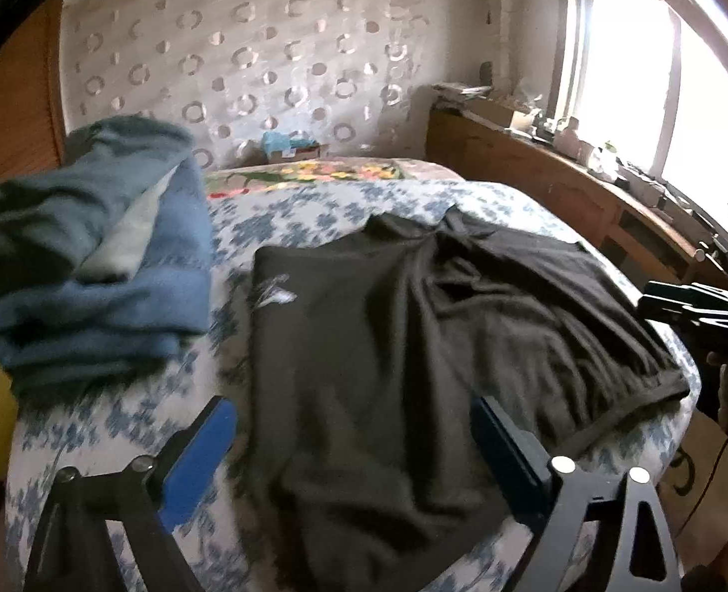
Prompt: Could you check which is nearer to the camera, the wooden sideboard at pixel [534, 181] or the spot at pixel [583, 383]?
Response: The spot at pixel [583, 383].

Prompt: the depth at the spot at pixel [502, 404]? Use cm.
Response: Approximately 15.8 cm.

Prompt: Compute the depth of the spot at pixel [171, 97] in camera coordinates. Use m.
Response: Approximately 1.247 m.

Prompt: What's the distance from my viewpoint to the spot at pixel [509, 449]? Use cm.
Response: Approximately 7.2 cm.

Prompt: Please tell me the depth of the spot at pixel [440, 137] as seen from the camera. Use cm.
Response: Approximately 187.9 cm.

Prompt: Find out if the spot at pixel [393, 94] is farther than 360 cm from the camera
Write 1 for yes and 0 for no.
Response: 0

